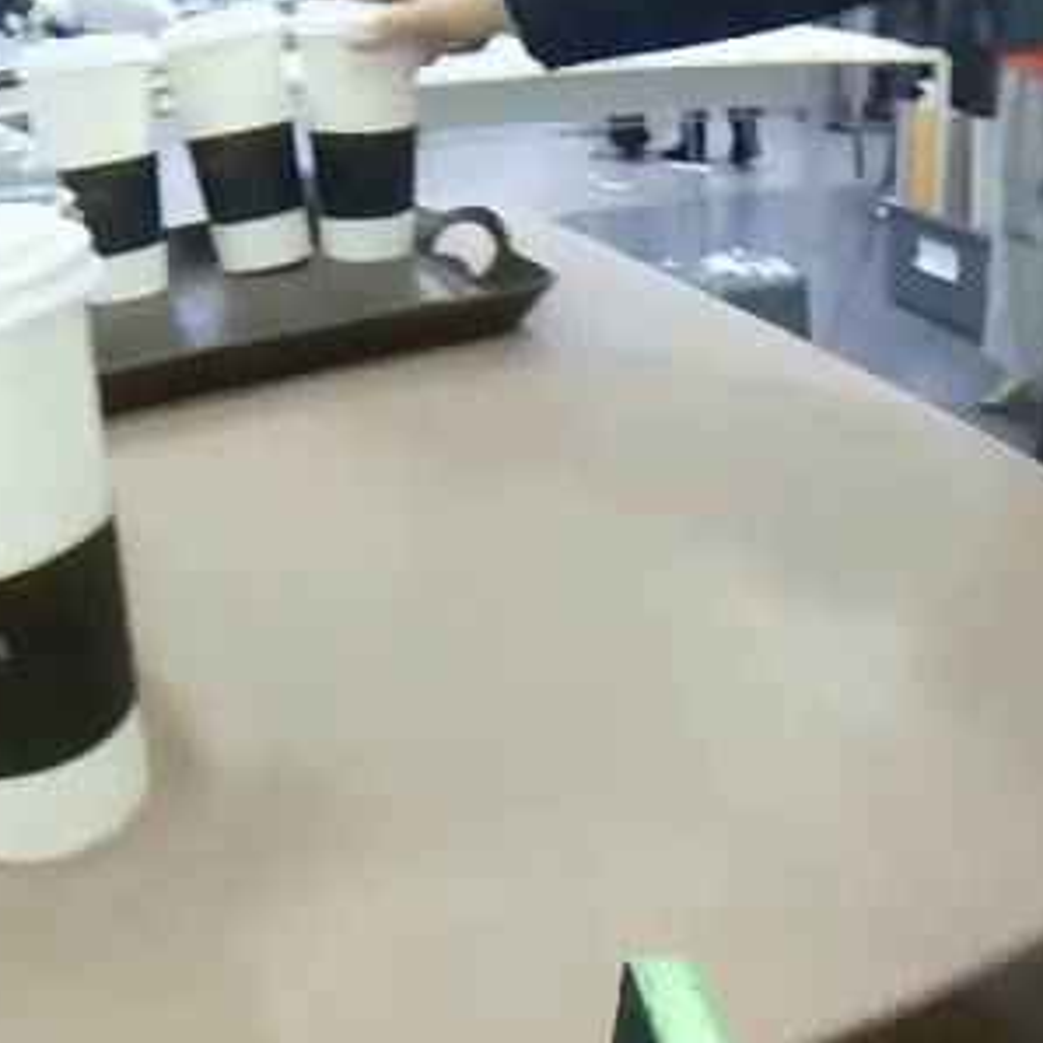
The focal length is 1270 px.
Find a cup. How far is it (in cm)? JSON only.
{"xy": [225, 54], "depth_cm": 73.5}
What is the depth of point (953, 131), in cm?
299.6
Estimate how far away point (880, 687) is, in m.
0.375
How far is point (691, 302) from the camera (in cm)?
72.0
